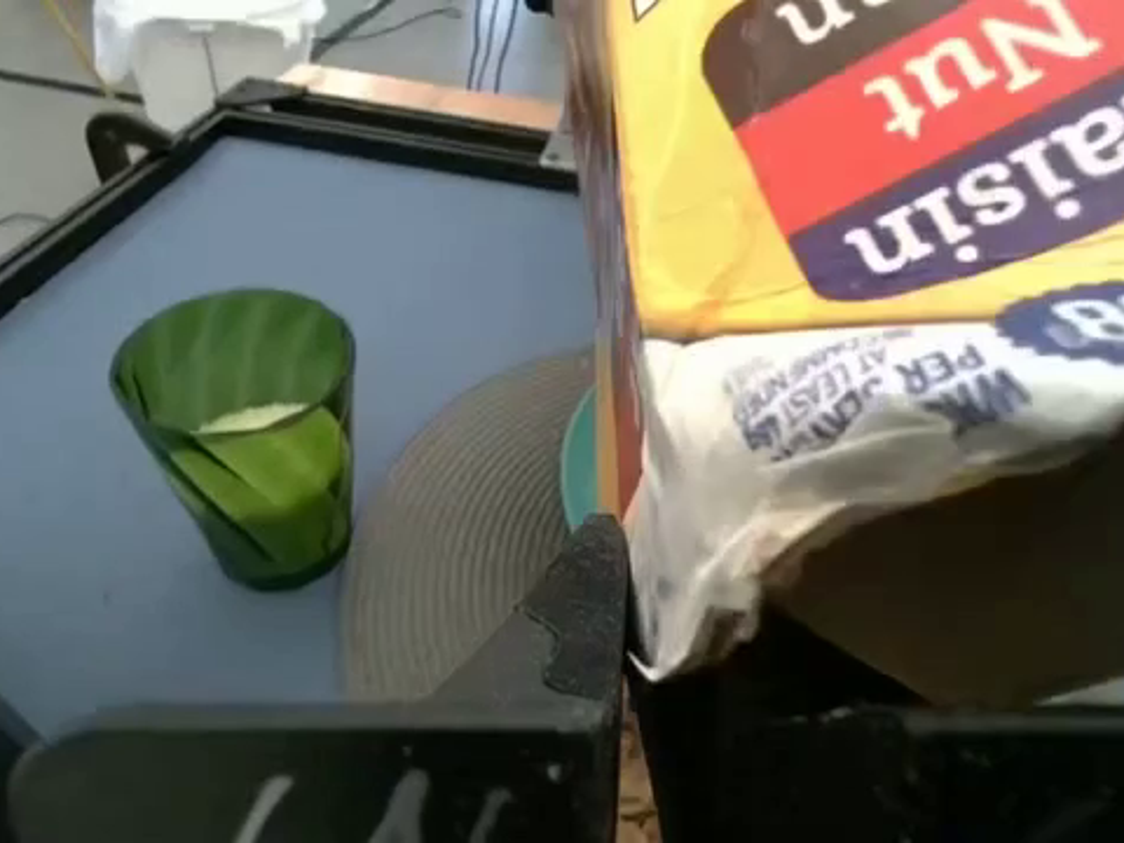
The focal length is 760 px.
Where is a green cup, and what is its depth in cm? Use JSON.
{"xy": [242, 434], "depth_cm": 27.4}
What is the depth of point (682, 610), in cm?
7.3
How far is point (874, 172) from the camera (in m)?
0.07
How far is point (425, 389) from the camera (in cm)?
45.1
